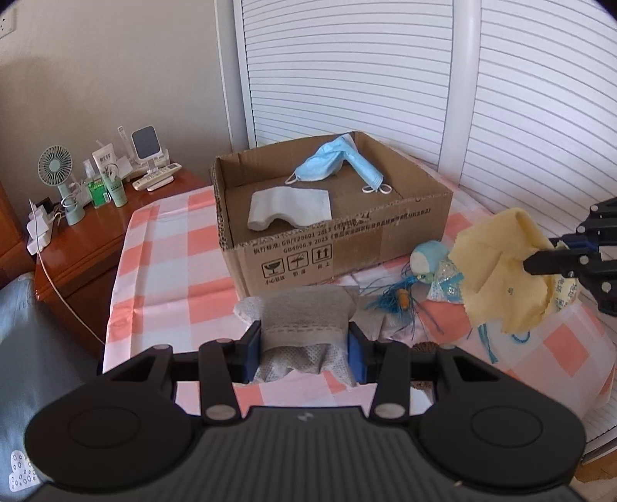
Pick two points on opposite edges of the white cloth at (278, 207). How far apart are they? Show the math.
Physical span: about 10.8 cm
Opposite edges: (249, 210), (329, 203)
Span in the image = sqrt((329 - 249)^2 + (210 - 203)^2) = 80 px
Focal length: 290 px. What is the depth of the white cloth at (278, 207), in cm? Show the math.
Depth = focal length * physical span / span in the image = 290 * 10.8 / 80 = 39.1 cm
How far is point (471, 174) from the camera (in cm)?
46.4
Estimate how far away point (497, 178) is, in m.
0.425
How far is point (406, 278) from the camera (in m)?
0.295
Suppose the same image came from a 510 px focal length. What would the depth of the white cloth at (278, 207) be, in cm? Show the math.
Depth = focal length * physical span / span in the image = 510 * 10.8 / 80 = 68.8 cm
